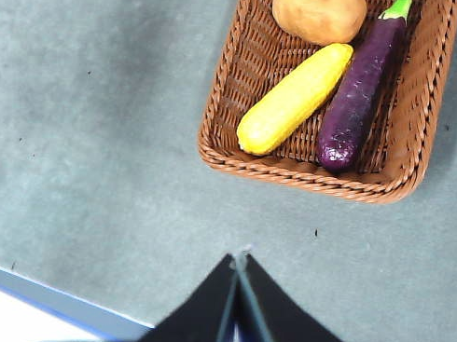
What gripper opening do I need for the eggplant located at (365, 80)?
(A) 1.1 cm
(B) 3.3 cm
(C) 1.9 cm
B
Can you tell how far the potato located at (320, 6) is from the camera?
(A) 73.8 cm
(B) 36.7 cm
B
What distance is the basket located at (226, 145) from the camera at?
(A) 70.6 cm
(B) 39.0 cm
B
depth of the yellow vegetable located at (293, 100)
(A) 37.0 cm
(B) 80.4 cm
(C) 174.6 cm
A
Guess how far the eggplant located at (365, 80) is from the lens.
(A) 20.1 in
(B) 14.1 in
B
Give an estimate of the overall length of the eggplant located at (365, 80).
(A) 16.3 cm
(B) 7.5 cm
A
